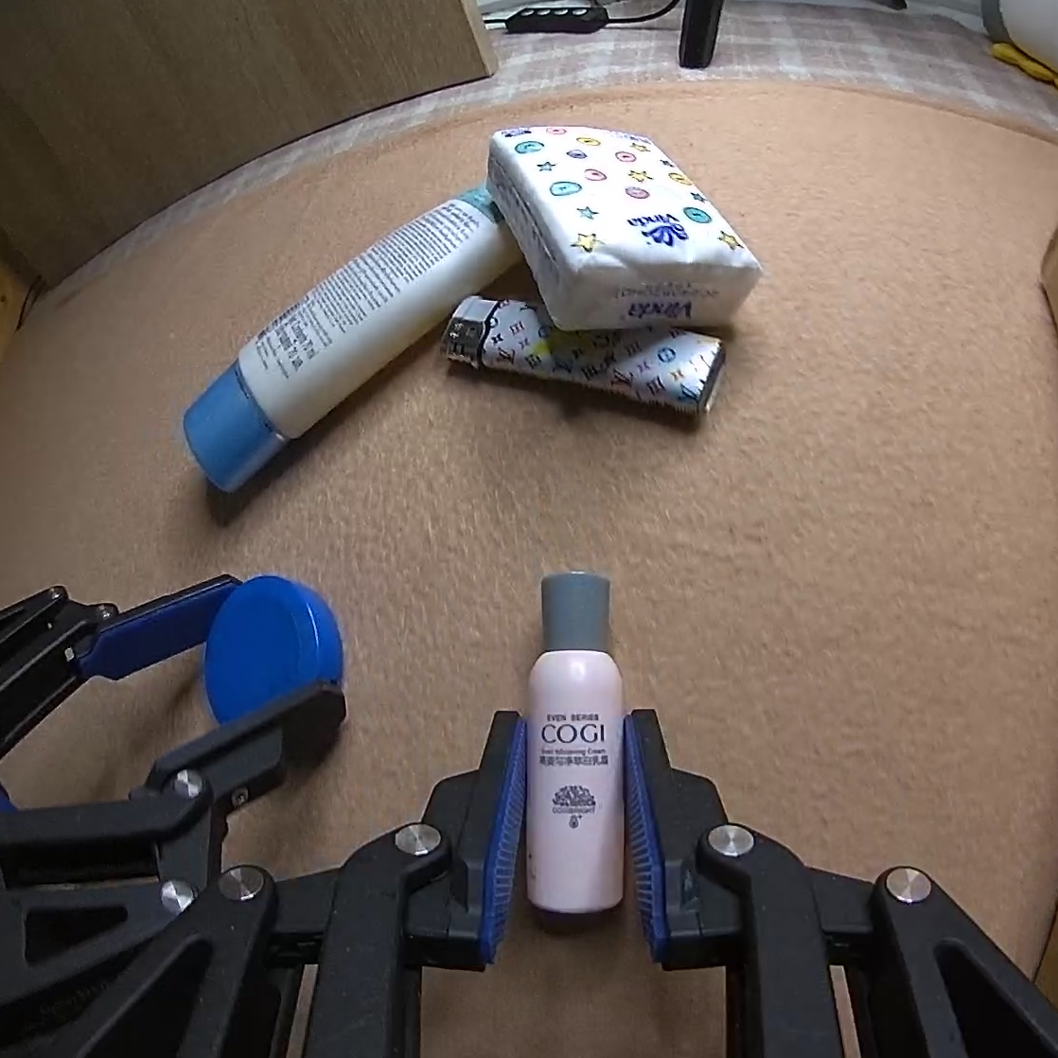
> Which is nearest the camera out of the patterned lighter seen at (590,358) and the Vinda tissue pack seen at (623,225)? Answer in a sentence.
That would be the Vinda tissue pack.
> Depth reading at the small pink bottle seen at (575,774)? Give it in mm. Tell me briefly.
108 mm, roughly.
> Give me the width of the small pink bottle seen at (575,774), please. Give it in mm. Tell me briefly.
19 mm
